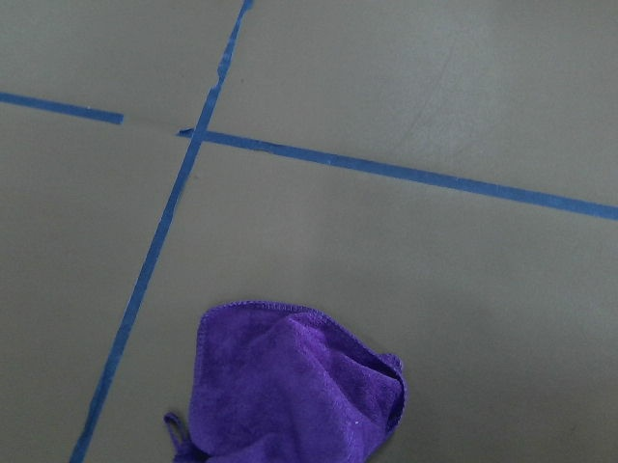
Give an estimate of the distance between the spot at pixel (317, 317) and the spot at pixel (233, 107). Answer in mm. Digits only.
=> 192
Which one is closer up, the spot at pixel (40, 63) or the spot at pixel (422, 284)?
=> spot at pixel (422, 284)
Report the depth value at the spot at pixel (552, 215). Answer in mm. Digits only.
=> 321
